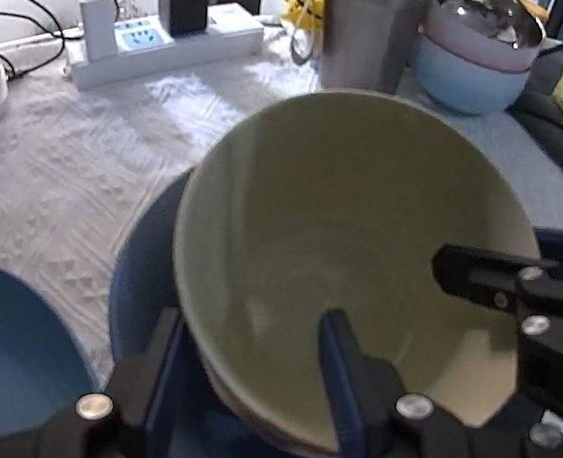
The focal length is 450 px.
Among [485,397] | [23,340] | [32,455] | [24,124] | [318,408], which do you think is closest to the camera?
[32,455]

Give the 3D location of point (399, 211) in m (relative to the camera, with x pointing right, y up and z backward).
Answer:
(0.048, 0.007, -0.179)

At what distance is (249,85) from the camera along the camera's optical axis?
1.241ft

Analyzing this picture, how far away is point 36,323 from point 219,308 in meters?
0.09

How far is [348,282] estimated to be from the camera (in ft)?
0.59

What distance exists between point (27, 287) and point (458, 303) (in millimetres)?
177

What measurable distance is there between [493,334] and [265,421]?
87 millimetres

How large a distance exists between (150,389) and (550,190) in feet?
1.21

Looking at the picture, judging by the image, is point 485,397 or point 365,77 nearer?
point 485,397

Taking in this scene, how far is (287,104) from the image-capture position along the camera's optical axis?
15.2 centimetres

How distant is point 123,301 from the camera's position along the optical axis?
0.464ft

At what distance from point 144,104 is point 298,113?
22.7 cm

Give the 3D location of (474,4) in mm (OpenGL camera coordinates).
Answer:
(186, 207, -356)

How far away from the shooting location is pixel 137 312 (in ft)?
0.48

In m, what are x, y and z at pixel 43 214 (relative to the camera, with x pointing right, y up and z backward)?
(-0.151, 0.008, -0.257)

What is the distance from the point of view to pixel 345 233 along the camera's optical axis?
0.19m

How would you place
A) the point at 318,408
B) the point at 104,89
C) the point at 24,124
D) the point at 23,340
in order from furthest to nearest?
1. the point at 104,89
2. the point at 24,124
3. the point at 23,340
4. the point at 318,408

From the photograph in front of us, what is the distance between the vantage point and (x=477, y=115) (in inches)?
15.51

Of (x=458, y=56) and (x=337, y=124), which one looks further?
(x=458, y=56)

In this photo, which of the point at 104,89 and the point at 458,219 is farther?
the point at 104,89

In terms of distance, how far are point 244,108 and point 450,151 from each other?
0.23 meters

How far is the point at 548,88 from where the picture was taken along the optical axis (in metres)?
0.39

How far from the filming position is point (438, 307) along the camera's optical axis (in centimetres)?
16.9
